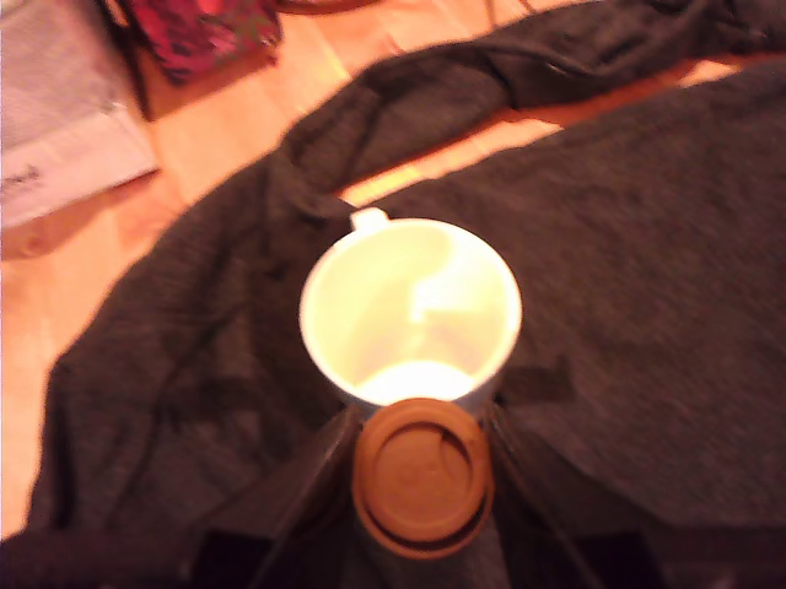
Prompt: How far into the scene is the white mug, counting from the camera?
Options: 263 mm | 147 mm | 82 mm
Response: 263 mm

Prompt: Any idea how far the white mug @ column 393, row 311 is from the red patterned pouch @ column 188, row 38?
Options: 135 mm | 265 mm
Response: 265 mm

